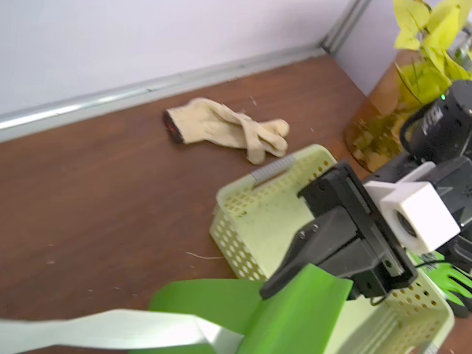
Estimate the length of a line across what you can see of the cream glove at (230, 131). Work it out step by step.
Physical size ≈ 21.0 cm
Edge pixels: (164, 113), (287, 147)
Size in the image = sqrt((287 - 164)^2 + (147 - 113)^2) = 128 px
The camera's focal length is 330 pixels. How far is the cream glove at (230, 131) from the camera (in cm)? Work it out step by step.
Depth = focal length * physical size / size in the image = 330 * 21.0 / 128 = 54.1 cm
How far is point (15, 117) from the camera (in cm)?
43.9
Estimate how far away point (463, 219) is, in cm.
17.4
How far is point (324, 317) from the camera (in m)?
0.182
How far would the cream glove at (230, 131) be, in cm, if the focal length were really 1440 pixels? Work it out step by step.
Depth = focal length * physical size / size in the image = 1440 * 21.0 / 128 = 236.2 cm
